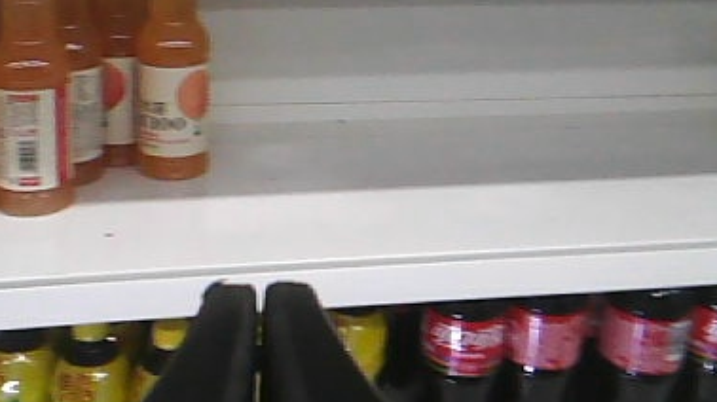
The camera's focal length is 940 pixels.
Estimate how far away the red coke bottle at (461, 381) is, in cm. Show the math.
Real size ≈ 6.5 cm
Edges: (425, 378), (494, 384)
Apparent size = sqrt((494 - 425)^2 + (384 - 378)^2) = 69 px
Distance = focal length * real size / apparent size = 940 * 6.5 / 69 = 88.6 cm
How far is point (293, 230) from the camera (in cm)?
73.5
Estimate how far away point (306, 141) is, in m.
0.934
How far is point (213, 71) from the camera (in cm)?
97.4
